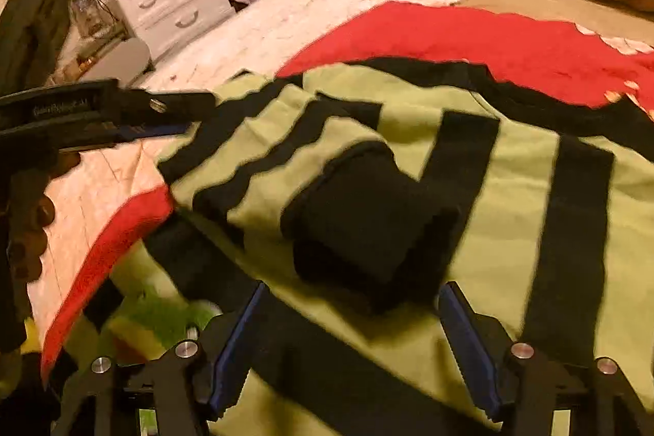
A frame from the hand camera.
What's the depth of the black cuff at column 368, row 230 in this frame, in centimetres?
13.5 centimetres
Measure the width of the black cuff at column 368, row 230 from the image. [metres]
0.079 metres
